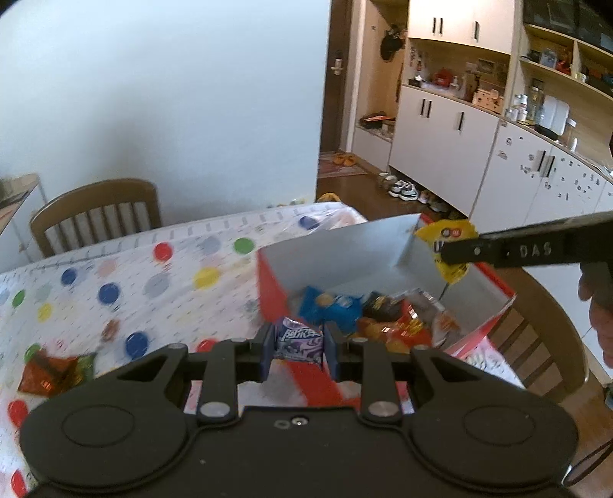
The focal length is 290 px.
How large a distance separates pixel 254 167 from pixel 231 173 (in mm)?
104

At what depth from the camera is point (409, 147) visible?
2.123 m

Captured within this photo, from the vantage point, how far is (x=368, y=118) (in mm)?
2541

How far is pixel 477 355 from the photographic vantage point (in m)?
0.336

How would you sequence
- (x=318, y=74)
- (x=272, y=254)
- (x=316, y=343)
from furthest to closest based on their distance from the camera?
(x=318, y=74), (x=272, y=254), (x=316, y=343)

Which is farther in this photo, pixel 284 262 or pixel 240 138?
pixel 240 138

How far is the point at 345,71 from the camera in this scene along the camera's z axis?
7.985 ft

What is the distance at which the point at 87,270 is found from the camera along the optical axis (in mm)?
421

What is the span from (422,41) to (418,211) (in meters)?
1.464

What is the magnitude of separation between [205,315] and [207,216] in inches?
36.79

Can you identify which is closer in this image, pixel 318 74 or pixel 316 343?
pixel 316 343

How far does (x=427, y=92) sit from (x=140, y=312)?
7.513ft

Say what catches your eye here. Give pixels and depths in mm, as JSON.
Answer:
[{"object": "purple candy packet", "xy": [300, 340], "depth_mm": 130}, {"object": "red box", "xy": [268, 284], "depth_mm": 314}]

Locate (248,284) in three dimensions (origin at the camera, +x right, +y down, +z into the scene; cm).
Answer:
(-8.0, 3.5, 42.9)

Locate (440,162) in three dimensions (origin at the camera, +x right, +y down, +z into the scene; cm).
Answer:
(104.6, -73.8, 188.2)

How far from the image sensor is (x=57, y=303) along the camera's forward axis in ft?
1.161

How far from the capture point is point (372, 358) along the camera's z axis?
0.088 meters

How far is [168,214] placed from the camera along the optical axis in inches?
44.52
